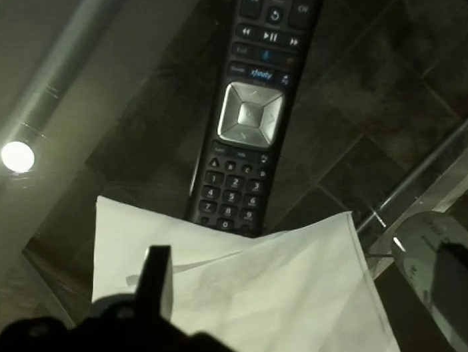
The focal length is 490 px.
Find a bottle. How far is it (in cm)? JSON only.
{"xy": [417, 248], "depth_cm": 31.3}
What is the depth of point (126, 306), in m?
0.116
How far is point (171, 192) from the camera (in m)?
0.325
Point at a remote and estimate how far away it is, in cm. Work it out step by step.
Position in the image: (259, 77)
Endpoints: (218, 79), (294, 100)
Span in pixels = √((294 - 218)² + (100 - 79)²) = 79 px
Real span ≈ 4.4 cm
Depth = focal length · real span / span in pixels = 490 · 4.4 / 79 = 27.3 cm
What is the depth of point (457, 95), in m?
0.972
